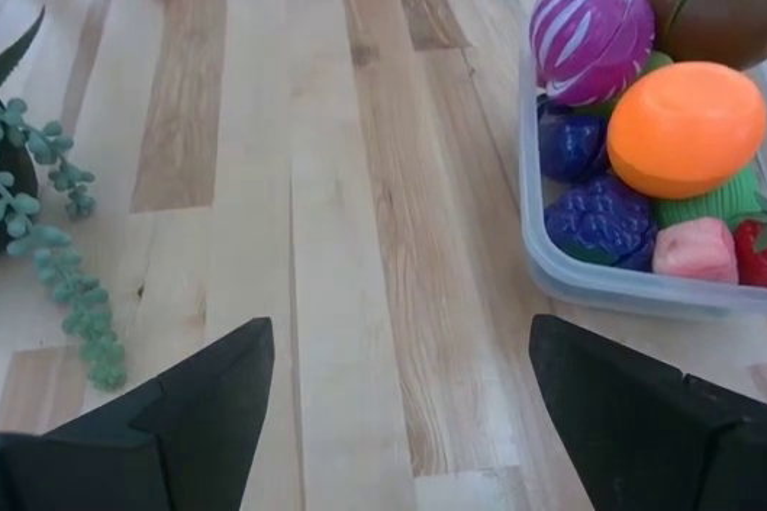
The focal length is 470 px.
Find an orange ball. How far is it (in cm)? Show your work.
Pixel: (690, 118)
Endpoints: (687, 63), (687, 198)
Size in the image = 198 - 63 = 135 px
True size: about 5.2 cm
Depth = focal length * true size / size in the image = 470 * 5.2 / 135 = 18.1 cm
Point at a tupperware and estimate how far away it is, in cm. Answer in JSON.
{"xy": [580, 283], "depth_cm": 17.8}
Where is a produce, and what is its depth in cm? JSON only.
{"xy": [590, 22], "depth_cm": 19.8}
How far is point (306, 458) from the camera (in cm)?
19.2
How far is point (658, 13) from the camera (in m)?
0.21
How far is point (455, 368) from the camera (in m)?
0.21
